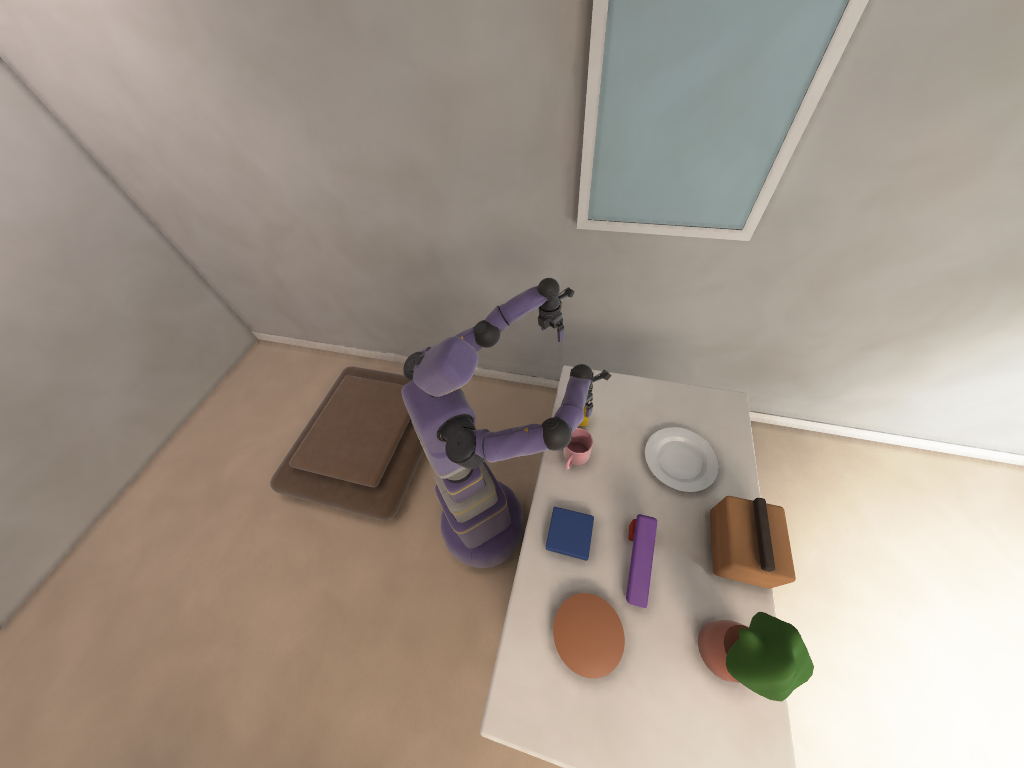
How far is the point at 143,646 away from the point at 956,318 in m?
3.916

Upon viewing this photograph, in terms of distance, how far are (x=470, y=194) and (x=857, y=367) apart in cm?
199.2

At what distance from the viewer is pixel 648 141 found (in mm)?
1186

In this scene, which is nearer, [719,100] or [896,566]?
[719,100]

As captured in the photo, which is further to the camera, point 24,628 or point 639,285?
point 24,628

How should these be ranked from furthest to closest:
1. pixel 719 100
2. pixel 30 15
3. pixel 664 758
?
pixel 30 15 → pixel 719 100 → pixel 664 758

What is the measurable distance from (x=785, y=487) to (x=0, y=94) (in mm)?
4228

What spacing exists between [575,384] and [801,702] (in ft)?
5.677

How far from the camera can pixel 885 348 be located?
1632 millimetres

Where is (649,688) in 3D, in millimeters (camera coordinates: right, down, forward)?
(319, 706, 842)

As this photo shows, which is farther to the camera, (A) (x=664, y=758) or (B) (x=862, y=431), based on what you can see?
(B) (x=862, y=431)

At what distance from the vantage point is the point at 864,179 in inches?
46.06

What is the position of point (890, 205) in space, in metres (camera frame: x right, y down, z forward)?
(1.258, -0.593, 1.207)

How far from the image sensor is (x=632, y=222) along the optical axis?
1408 mm

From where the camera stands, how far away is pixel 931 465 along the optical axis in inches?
79.15

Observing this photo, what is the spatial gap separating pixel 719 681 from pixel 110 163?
133.15 inches

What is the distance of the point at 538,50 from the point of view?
1121 millimetres

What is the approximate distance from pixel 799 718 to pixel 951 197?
1.976m

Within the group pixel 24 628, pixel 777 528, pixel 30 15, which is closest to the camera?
pixel 777 528

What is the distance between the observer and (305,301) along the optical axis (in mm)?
2462

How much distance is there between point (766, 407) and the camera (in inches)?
84.14

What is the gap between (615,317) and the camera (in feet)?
6.189

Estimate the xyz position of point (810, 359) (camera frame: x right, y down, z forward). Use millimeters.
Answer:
(1466, -120, 1784)
